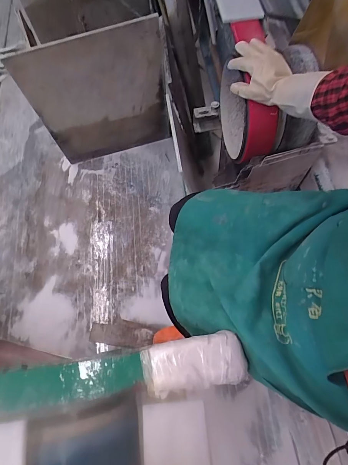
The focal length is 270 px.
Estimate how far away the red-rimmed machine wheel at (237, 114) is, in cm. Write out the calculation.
Edges: (236, 21), (256, 156)
Real span ≈ 38.0 cm
Span in pixels = √((256 − 236)² + (156 − 21)²) = 136 px
Distance from the camera = focal length × real span ÷ span in pixels = 270 × 38.0 ÷ 136 = 75.4 cm
